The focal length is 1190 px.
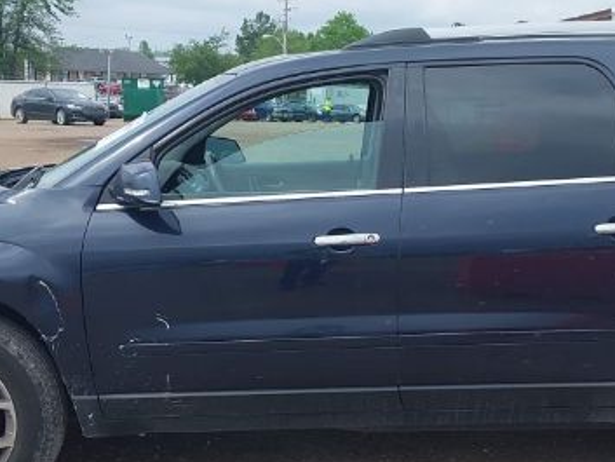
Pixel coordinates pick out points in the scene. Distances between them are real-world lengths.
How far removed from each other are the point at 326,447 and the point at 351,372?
3.19 feet

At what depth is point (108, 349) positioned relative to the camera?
4.43 metres

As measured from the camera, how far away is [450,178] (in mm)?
4464

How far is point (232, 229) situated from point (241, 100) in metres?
0.55

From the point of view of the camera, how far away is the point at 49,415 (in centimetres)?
443

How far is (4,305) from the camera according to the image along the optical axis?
4.46 meters

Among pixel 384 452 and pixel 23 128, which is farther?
pixel 23 128

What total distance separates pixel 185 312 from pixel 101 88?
71.7 meters

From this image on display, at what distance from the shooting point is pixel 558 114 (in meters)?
4.53

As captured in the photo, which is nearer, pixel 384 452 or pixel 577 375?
pixel 577 375

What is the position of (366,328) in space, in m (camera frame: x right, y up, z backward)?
(0.22, -0.36, -4.37)

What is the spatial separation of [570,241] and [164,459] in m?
2.01

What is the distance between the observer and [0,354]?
4.40m

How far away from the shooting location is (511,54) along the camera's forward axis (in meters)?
4.60

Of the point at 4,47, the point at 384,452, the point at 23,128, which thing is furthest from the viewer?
the point at 4,47

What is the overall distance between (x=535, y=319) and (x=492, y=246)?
0.32m

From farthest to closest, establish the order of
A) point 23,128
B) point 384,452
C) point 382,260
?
point 23,128 → point 384,452 → point 382,260

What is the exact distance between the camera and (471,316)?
4366 mm

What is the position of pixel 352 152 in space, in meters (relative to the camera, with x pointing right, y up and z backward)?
(0.18, 0.30, -4.62)

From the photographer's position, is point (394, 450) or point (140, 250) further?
point (394, 450)

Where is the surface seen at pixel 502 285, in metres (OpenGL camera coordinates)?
(0.72, -0.20, -4.36)

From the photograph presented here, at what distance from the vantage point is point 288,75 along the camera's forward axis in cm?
466

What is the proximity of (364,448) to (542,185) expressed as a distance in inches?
60.3
